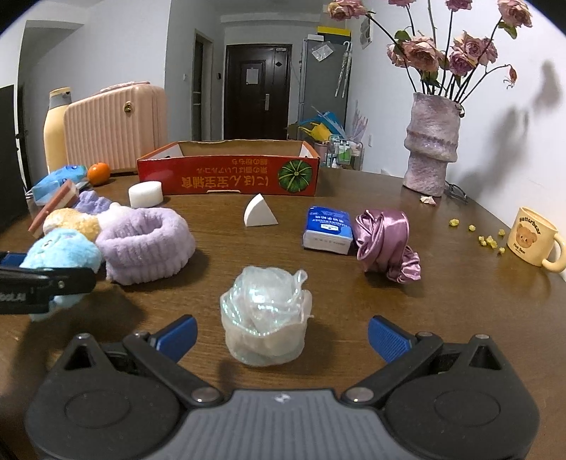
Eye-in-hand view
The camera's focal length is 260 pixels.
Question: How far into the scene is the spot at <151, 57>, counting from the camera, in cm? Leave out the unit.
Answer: 198.6

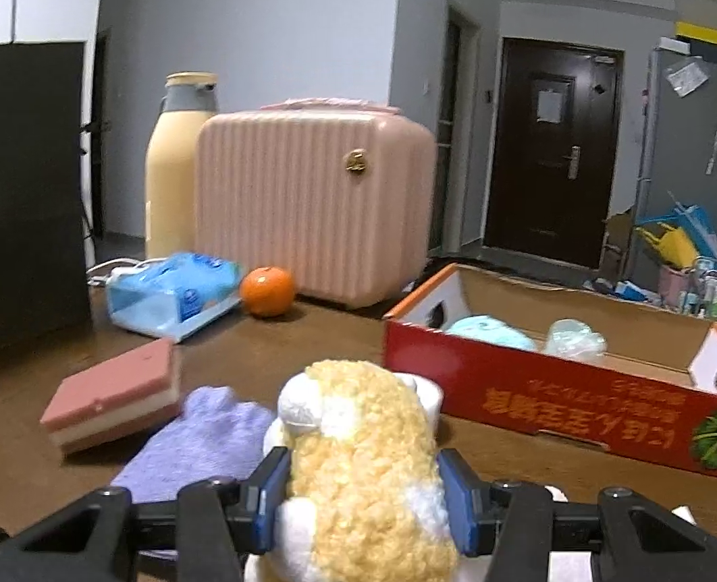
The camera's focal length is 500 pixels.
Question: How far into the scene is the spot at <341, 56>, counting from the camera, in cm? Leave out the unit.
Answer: 282.6

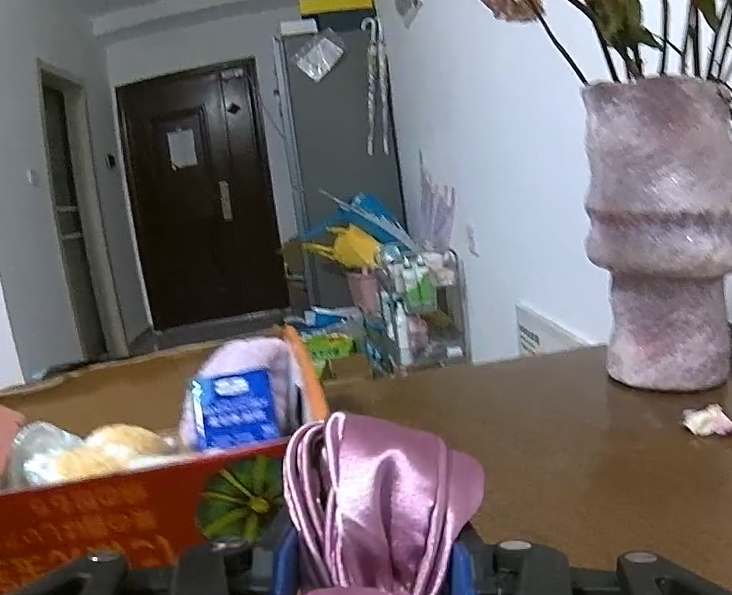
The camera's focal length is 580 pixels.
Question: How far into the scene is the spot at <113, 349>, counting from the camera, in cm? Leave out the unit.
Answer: 392.1

